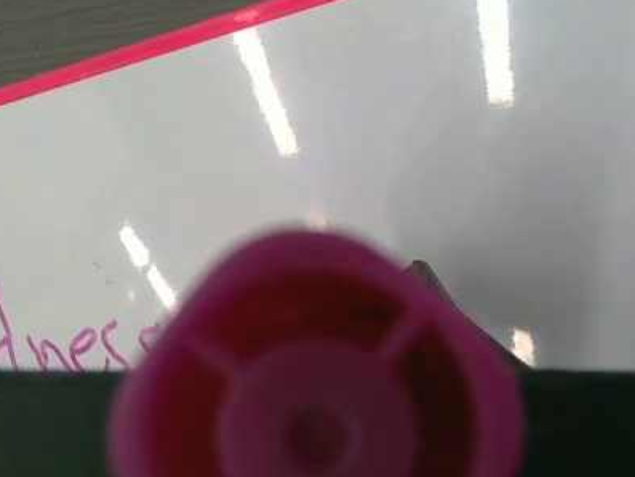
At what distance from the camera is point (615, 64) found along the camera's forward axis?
5.68 inches

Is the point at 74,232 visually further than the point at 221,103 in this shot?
Yes

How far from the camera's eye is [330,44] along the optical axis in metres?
0.171

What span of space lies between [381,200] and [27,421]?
14.4 centimetres

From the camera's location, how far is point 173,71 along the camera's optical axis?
0.636 feet

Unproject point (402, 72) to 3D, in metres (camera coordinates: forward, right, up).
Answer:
(0.166, 0.023, 0.045)

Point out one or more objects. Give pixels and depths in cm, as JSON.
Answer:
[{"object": "marker", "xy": [315, 431], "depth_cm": 4.3}]

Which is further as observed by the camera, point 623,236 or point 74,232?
point 74,232

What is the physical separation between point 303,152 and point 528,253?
70mm

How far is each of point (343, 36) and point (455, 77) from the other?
0.109 feet

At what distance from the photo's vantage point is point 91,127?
213mm

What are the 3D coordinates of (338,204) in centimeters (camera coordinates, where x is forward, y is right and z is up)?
(18.4, 0.6, 1.0)

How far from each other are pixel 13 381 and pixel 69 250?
20.1cm

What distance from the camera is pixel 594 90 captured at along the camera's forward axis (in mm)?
148

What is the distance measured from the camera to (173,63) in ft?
0.634

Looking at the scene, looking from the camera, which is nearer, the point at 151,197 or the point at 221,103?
the point at 221,103

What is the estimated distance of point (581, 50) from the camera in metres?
0.146

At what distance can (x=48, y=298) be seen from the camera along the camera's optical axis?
0.797 ft
